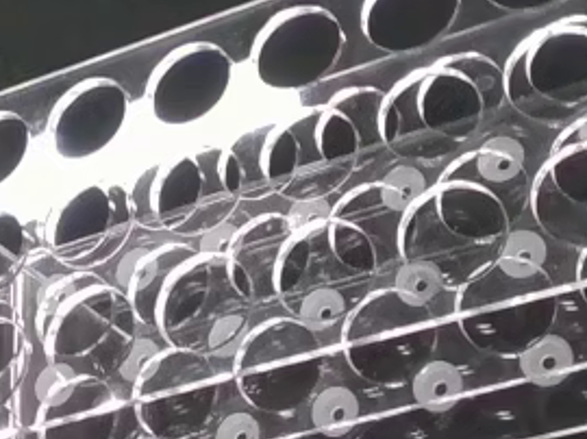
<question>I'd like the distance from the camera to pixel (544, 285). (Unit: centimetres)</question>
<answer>24.8</answer>
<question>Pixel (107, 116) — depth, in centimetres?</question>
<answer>28.2</answer>
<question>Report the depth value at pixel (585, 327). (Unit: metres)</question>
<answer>0.274</answer>
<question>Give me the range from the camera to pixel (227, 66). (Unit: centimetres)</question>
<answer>27.4</answer>
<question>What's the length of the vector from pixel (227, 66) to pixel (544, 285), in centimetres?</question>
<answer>7.9</answer>
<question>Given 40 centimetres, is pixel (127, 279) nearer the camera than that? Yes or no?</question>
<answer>Yes</answer>
